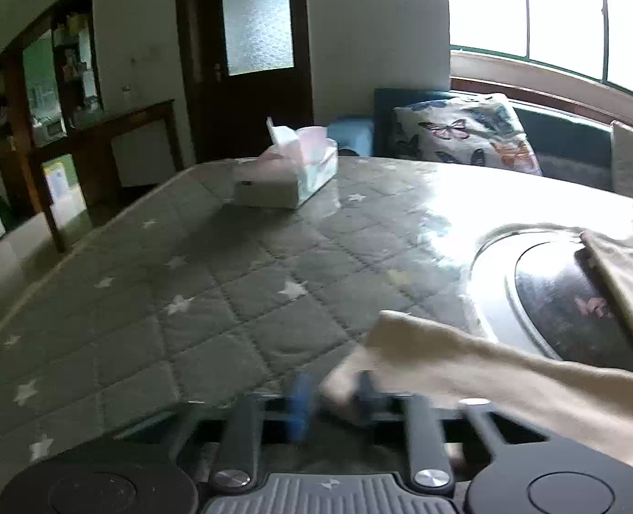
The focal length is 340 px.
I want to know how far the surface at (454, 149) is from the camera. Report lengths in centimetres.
128.2

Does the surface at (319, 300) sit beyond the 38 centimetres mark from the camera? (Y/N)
N

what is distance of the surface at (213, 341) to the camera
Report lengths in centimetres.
20.4

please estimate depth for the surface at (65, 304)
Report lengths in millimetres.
251

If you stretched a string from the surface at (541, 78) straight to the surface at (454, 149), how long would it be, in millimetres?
1399

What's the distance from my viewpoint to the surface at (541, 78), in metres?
1.777

